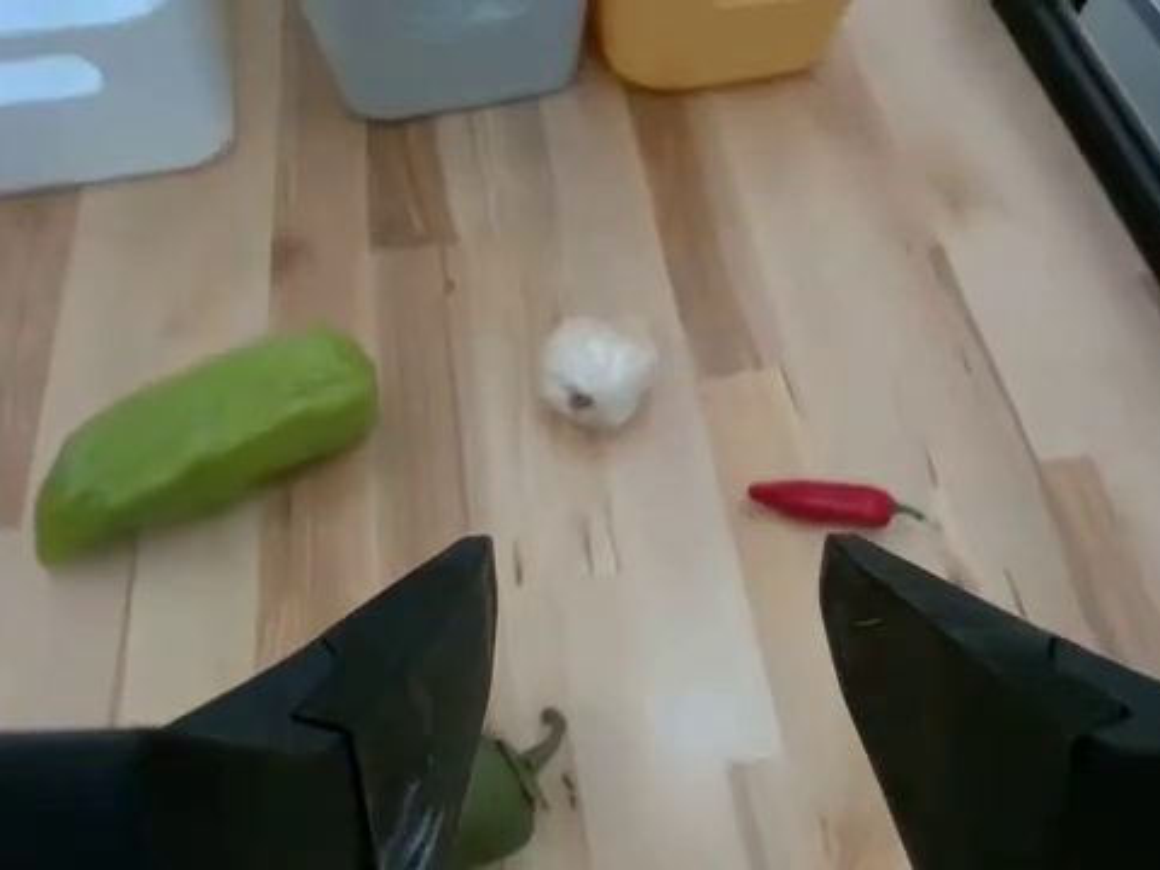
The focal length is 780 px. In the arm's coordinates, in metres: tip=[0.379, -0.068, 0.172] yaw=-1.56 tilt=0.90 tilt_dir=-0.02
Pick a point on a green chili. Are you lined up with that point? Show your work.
Green chili: at (499, 791)
Going straight down, the gripper lands at: (600, 763)
Error right in the picture ≈ -0.030 m
Error up in the picture ≈ -0.013 m
Picture right, in the arm's axes = (cos(yaw), sin(yaw)) = (cos(-1.56), sin(-1.56)) = (0.011, -1.000)
Picture up, in the arm's axes = (-sin(yaw), cos(yaw)) = (1.000, 0.011)
Move = error right × picture right + error up × picture up = -0.030 × (0.011, -1.000) + (-0.013) × (1.000, 0.011) = (-0.013, 0.030) m
Goal = tip + move = (0.379, -0.068) + (-0.013, 0.030) = (0.366, -0.038) m
Length of the move = √((-0.013)² + 0.030²) = 0.033 m
Lined up (within 0.02 m)? 0.033 ≥ 0.02, so no
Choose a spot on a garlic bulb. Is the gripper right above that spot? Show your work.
Garlic bulb: at (598, 370)
Going straight down, the gripper lands at: (600, 763)
Error right in the picture ≈ -0.003 m
Error up in the picture ≈ 0.127 m
Picture right, in the arm's axes = (cos(yaw), sin(yaw)) = (cos(-1.56), sin(-1.56)) = (0.011, -1.000)
Picture up, in the arm's axes = (-sin(yaw), cos(yaw)) = (1.000, 0.011)
Move = error right × picture right + error up × picture up = -0.003 × (0.011, -1.000) + 0.127 × (1.000, 0.011) = (0.127, 0.004) m
Goal = tip + move = (0.379, -0.068) + (0.127, 0.004) = (0.506, -0.064) m
Length of the move = √(0.127² + 0.004²) = 0.127 m
Lined up (within 0.02 m)? 0.127 ≥ 0.02, so no
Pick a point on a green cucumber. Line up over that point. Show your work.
Green cucumber: at (201, 436)
Going straight down, the gripper lands at: (600, 763)
Error right in the picture ≈ -0.136 m
Error up in the picture ≈ 0.093 m
Picture right, in the arm's axes = (cos(yaw), sin(yaw)) = (cos(-1.56), sin(-1.56)) = (0.011, -1.000)
Picture up, in the arm's axes = (-sin(yaw), cos(yaw)) = (1.000, 0.011)
Move = error right × picture right + error up × picture up = -0.136 × (0.011, -1.000) + 0.093 × (1.000, 0.011) = (0.092, 0.137) m
Goal = tip + move = (0.379, -0.068) + (0.092, 0.137) = (0.471, 0.069) m
Length of the move = √(0.092² + 0.137²) = 0.165 m
Lined up already (within 0.02 m)? 0.165 ≥ 0.02, so no
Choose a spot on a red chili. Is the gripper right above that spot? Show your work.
Red chili: at (832, 503)
Going straight down, the gripper lands at: (600, 763)
Error right in the picture ≈ 0.086 m
Error up in the picture ≈ 0.089 m
Picture right, in the arm's axes = (cos(yaw), sin(yaw)) = (cos(-1.56), sin(-1.56)) = (0.011, -1.000)
Picture up, in the arm's axes = (-sin(yaw), cos(yaw)) = (1.000, 0.011)
Move = error right × picture right + error up × picture up = 0.086 × (0.011, -1.000) + 0.089 × (1.000, 0.011) = (0.090, -0.085) m
Goal = tip + move = (0.379, -0.068) + (0.090, -0.085) = (0.469, -0.153) m
Length of the move = √(0.090² + (-0.085)²) = 0.124 m
Lined up (within 0.02 m)? 0.124 ≥ 0.02, so no
